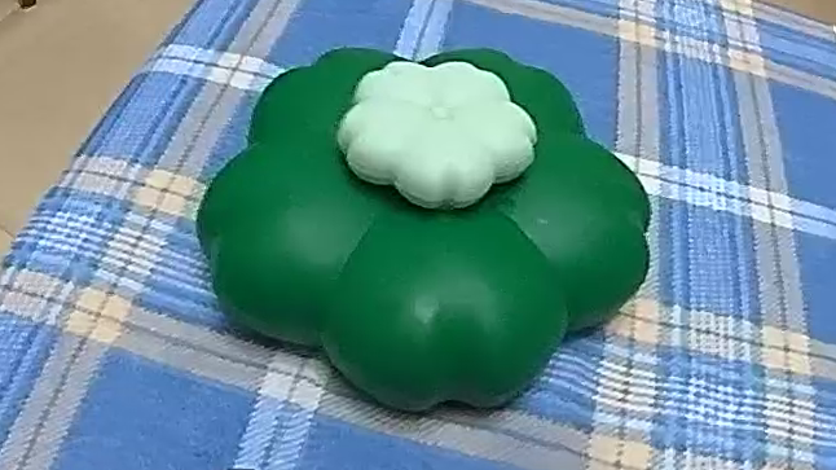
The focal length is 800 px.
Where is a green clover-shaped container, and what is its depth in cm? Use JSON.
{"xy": [426, 307], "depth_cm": 14.1}
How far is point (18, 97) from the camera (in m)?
0.963
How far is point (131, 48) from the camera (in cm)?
105.2
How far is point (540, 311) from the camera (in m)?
0.148
